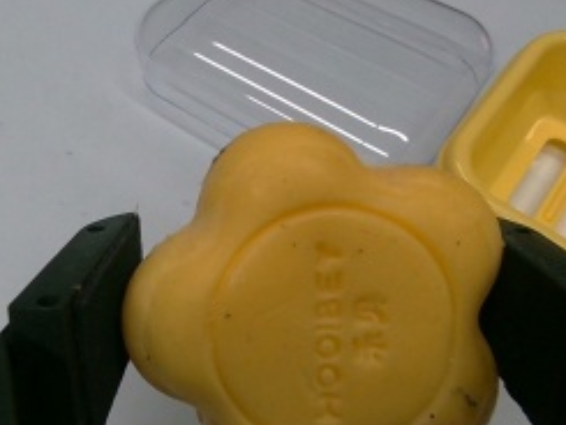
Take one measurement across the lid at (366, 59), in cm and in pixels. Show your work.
True size: about 15.5 cm
Edge pixels: (140, 36), (489, 73)
Apparent size = sqrt((489 - 140)^2 + (73 - 36)^2) = 351 px
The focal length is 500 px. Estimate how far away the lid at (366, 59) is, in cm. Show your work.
Depth = focal length * true size / apparent size = 500 * 15.5 / 351 = 22.1 cm
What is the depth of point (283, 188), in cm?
6.9
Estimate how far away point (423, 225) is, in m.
0.071
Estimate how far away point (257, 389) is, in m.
0.071
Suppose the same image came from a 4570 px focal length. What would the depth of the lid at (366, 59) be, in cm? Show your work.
Depth = focal length * true size / apparent size = 4570 * 15.5 / 351 = 201.8 cm
